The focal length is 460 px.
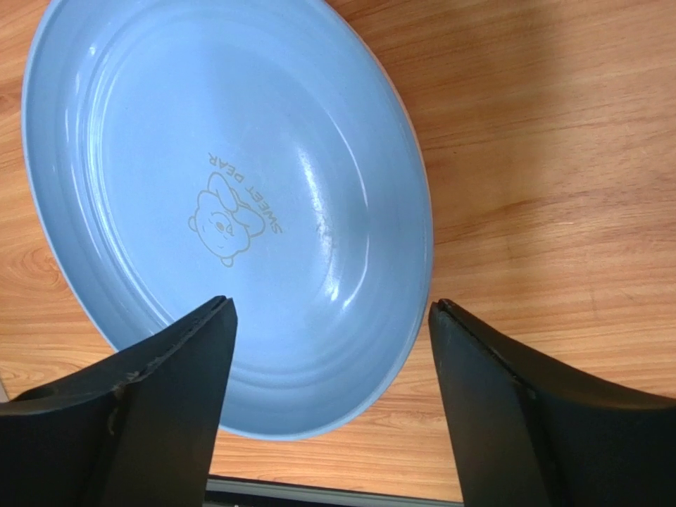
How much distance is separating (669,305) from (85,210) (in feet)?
0.873

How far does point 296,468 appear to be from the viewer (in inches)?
11.15

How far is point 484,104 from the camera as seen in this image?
0.173 m

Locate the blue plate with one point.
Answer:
[224, 190]

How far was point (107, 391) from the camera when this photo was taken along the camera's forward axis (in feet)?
0.238

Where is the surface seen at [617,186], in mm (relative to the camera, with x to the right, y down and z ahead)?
(104, -25, 169)

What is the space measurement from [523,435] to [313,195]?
4.87 inches

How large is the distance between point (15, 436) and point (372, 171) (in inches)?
5.23

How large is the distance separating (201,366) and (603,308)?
16.2 centimetres

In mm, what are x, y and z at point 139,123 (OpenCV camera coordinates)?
(-89, -58, 200)

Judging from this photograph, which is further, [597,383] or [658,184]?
[658,184]

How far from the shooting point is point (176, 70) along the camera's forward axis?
18.1cm

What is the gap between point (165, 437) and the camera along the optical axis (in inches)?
3.57

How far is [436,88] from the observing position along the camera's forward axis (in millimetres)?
177

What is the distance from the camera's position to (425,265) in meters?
0.153

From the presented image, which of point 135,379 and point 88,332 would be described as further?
point 88,332

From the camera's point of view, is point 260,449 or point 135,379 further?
point 260,449

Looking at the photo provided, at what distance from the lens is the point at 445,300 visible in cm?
14.1
